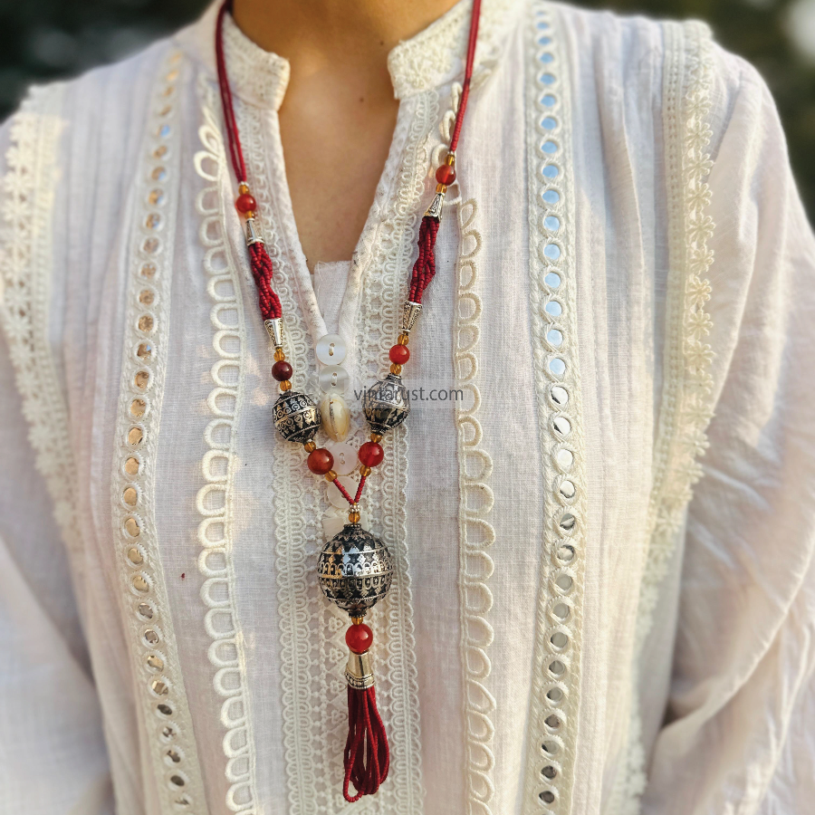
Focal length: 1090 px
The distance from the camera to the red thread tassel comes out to 521 mm.
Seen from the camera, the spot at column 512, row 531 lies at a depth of 512 mm.
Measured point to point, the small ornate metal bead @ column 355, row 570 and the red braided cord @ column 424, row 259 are 158 mm apart.
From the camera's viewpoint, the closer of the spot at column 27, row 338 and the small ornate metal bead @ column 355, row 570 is the small ornate metal bead @ column 355, row 570.
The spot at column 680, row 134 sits 548 mm from the camera.
